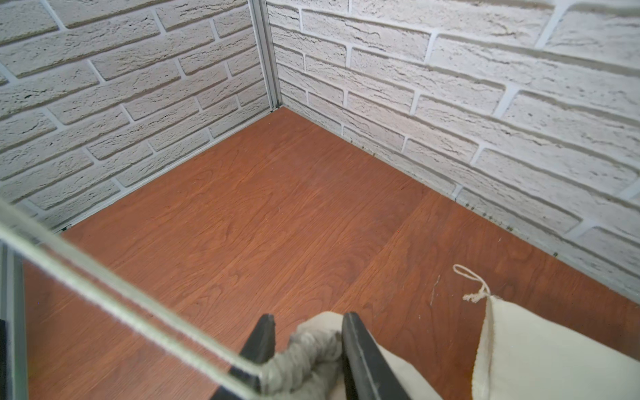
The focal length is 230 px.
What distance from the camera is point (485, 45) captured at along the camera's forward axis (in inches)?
13.02

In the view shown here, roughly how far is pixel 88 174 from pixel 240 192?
0.365 metres

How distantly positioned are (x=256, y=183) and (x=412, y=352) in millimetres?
427

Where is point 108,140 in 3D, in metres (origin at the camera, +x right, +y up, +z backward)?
(-0.499, 0.129, -0.519)

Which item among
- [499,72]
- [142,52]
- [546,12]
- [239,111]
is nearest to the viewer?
[546,12]

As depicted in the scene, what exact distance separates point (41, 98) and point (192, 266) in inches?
16.44

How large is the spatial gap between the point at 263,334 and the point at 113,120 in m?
0.661

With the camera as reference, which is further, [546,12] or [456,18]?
[456,18]

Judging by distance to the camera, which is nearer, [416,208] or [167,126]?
[416,208]

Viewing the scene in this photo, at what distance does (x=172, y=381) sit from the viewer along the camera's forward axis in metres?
0.312

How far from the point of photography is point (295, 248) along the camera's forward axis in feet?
1.406

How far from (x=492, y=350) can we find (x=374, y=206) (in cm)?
27.2

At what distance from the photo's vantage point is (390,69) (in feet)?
1.447

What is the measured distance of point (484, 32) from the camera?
12.77 inches

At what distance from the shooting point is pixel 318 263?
0.408 metres

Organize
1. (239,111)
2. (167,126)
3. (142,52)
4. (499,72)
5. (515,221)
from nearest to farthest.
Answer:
1. (499,72)
2. (515,221)
3. (142,52)
4. (167,126)
5. (239,111)

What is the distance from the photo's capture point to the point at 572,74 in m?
0.291

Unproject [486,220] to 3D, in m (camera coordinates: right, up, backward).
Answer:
(0.310, -0.036, -0.439)

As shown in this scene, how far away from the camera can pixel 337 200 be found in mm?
497

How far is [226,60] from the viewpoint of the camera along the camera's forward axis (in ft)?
2.040

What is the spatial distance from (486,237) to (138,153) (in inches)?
31.57

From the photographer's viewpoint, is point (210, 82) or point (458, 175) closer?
point (458, 175)

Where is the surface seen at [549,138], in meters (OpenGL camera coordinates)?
(0.327, 0.081, -0.337)
